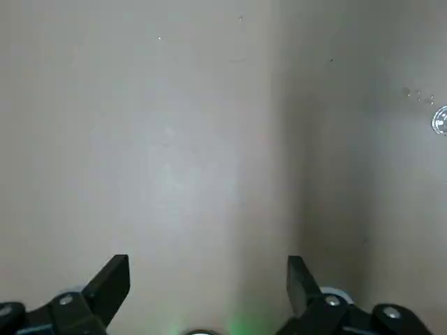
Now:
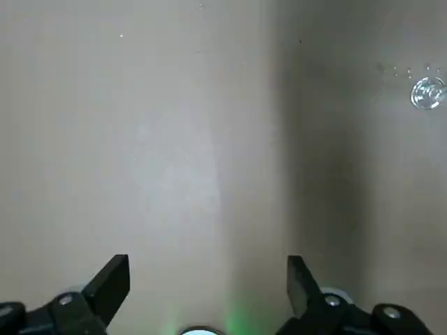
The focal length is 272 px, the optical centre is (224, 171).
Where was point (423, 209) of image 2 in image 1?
[433, 232]
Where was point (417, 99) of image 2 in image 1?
[437, 124]
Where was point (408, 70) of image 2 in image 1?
[432, 97]
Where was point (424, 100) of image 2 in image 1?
[444, 126]
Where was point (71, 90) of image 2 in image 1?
[102, 85]
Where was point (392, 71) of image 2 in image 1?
[416, 96]
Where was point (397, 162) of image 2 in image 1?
[412, 183]
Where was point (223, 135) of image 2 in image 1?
[247, 143]
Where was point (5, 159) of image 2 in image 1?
[26, 147]
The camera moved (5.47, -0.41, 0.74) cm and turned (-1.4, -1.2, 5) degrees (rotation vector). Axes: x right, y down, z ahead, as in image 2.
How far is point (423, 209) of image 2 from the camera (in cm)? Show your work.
Same point in image 1: (433, 232)
Lens distortion: small
Corrected for the turn = (433, 232) rotated by (1.4, 1.2, -5) degrees = (446, 207)
Shift in x = 446 − 423 = 23 px
Pixels from centre = 446 − 224 = 222 px
Depth = (focal length × move right − pixels from centre × move ahead) ÷ shift = (272 × 5.47 − 222 × 0.74) ÷ 23 = (1487.84 − 164.28) ÷ 23 = 1323.56 ÷ 23 = 57.5 cm
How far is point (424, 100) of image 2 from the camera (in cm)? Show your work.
Same point in image 1: (444, 126)
Lens distortion: small
Corrected for the turn = (444, 126) rotated by (1.4, 1.2, -5) degrees = (450, 99)
Shift in x = 450 − 424 = 26 px
Pixels from centre = 450 − 224 = 226 px
Depth = (focal length × move right − pixels from centre × move ahead) ÷ shift = (272 × 5.47 − 226 × 0.74) ÷ 26 = (1487.84 − 167.24) ÷ 26 = 1320.6 ÷ 26 = 50.8 cm
